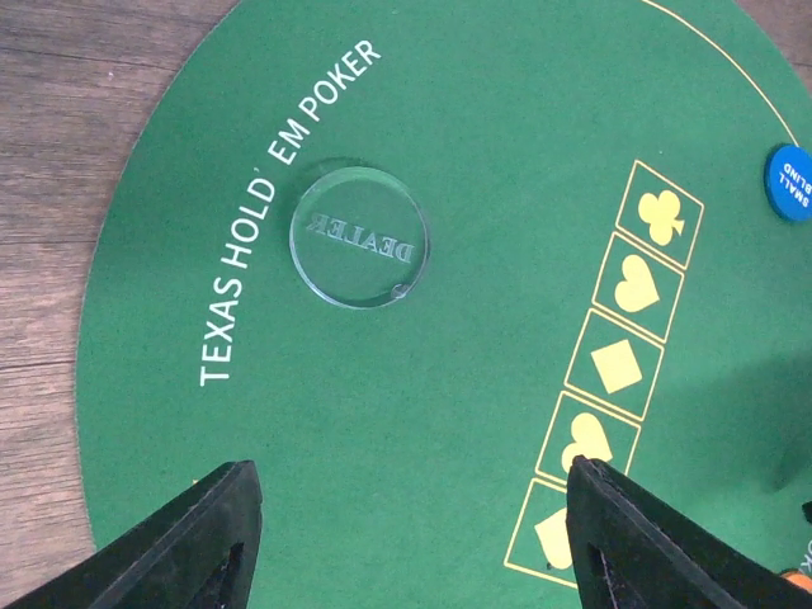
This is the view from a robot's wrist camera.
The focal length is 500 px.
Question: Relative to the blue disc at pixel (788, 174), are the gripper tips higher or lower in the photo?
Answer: Lower.

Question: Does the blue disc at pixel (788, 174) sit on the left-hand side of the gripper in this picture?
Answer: No.

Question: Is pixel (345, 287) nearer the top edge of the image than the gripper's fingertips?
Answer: Yes.

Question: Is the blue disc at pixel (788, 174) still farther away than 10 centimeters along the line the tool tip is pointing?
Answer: Yes.

